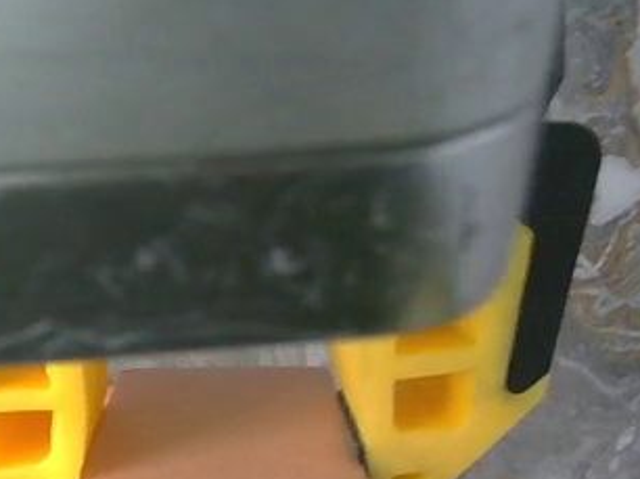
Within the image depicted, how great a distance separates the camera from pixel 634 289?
26.4 cm

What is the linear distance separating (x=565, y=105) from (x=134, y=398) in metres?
0.193

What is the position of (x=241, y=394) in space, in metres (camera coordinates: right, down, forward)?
(-0.012, 0.024, 0.127)

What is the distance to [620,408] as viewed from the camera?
0.259 m

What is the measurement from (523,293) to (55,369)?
0.197ft

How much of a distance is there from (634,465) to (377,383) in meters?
0.179

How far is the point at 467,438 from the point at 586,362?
0.158 m

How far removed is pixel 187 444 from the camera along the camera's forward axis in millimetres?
111

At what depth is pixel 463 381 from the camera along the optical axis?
11.3 centimetres

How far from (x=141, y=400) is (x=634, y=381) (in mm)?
184

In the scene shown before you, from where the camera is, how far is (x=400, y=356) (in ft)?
0.352

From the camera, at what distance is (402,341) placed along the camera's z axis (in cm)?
10.9

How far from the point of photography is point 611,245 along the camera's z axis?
26.6 cm

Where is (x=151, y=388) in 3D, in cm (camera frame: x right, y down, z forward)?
(-2.7, 2.4, 12.9)

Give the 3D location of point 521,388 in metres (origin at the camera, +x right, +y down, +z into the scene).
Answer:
(0.027, 0.020, 0.113)

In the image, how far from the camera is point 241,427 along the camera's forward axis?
0.116 metres

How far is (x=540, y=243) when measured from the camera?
4.06 inches
